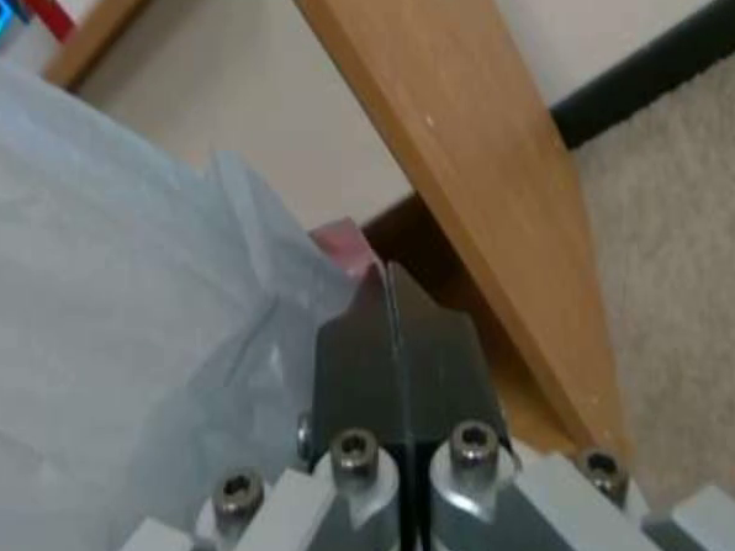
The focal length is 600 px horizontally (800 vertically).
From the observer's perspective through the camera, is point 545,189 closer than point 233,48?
No

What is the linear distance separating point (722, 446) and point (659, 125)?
0.303 metres

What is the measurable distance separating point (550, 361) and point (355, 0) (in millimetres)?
219

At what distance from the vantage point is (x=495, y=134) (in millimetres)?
465

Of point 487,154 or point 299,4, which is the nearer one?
point 299,4

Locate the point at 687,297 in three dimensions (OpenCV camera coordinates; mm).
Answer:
(282, 14, 546)

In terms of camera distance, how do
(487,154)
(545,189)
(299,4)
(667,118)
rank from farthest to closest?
(667,118)
(545,189)
(487,154)
(299,4)

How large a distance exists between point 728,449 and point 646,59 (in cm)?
33.9

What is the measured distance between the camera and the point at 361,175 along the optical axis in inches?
13.70

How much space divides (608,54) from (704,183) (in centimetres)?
14.8

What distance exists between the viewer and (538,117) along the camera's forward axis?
0.618m

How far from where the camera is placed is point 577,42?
0.661 m

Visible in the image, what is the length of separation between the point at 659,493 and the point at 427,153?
0.293 metres

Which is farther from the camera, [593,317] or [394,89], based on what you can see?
[593,317]

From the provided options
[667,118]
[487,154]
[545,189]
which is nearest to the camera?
[487,154]

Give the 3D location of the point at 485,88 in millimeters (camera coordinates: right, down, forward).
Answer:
(93, -112, 480)

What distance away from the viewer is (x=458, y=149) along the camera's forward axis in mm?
384

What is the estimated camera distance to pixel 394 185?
0.349m

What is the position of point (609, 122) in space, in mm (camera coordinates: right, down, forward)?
(279, -133, 704)

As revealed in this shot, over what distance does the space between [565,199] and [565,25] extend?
0.156m

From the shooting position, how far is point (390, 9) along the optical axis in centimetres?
35.8

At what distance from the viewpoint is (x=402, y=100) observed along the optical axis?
33.2 cm

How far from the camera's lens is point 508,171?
0.462 meters
